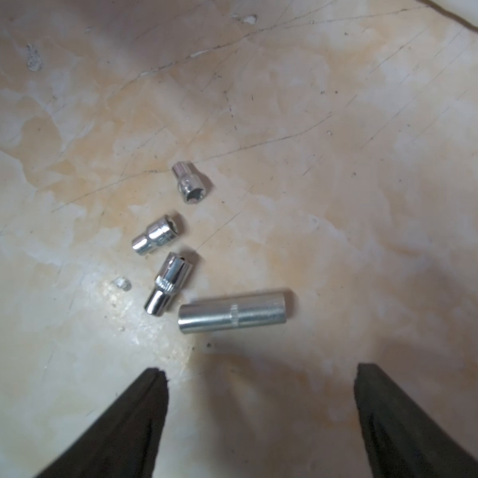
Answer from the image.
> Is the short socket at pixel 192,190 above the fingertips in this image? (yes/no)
Yes.
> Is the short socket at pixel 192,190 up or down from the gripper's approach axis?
Move up.
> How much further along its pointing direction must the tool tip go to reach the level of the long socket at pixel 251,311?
1.0 in ahead.
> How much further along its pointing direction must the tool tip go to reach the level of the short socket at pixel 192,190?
2.2 in ahead.
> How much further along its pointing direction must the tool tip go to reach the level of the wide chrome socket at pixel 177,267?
1.5 in ahead.
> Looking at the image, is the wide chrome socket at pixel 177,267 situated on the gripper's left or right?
Left.
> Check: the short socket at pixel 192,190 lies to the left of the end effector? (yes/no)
yes
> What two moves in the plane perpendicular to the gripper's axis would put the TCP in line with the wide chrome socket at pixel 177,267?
You'd move 1.4 in left and 0.9 in up.
